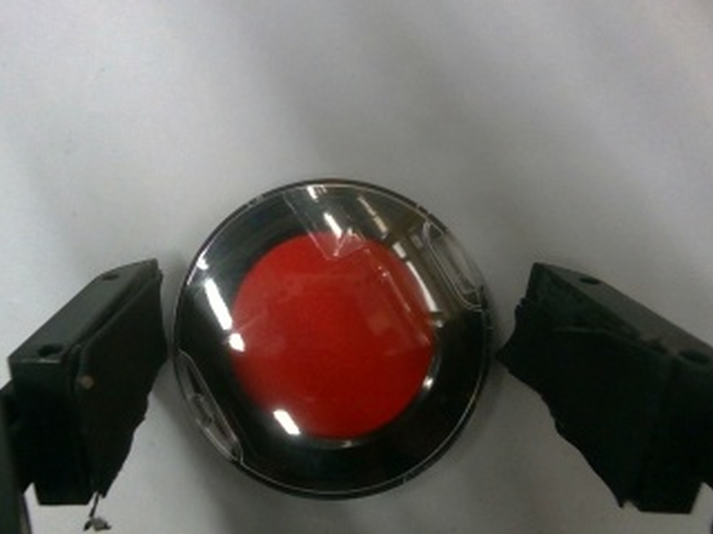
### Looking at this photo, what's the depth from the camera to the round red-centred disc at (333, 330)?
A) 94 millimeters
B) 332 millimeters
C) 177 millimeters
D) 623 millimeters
A

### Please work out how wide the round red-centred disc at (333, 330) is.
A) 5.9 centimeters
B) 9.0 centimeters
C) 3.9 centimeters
C

